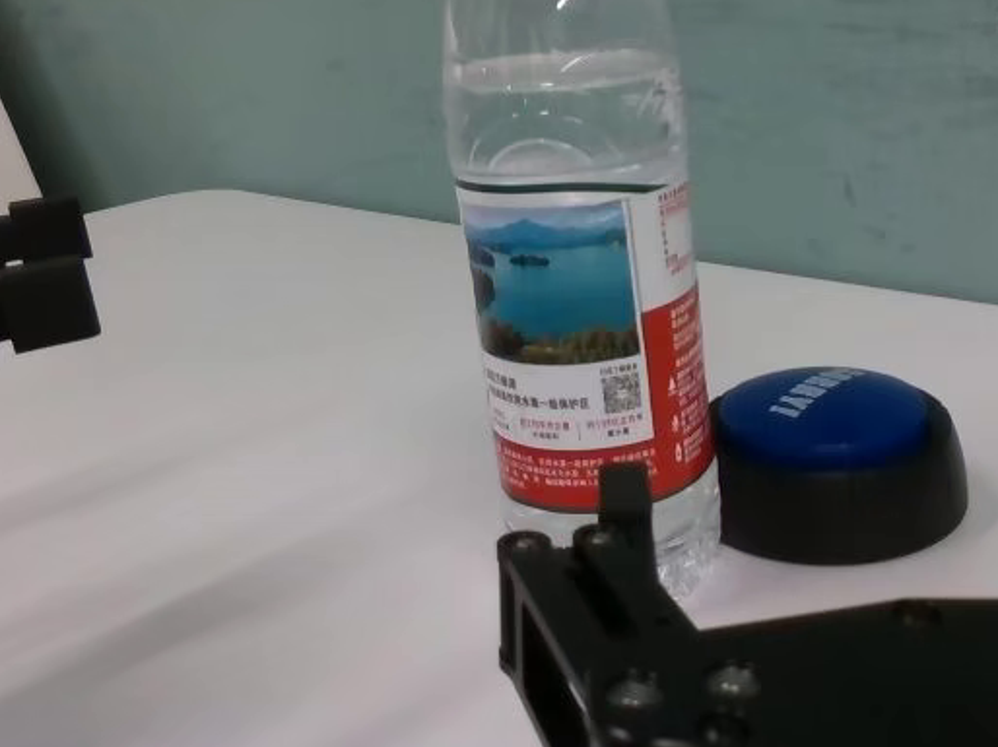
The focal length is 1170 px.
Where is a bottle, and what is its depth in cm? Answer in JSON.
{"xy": [564, 96], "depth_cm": 28.5}
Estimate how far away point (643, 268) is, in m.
0.299
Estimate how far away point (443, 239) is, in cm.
76.2
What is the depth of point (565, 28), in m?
0.286
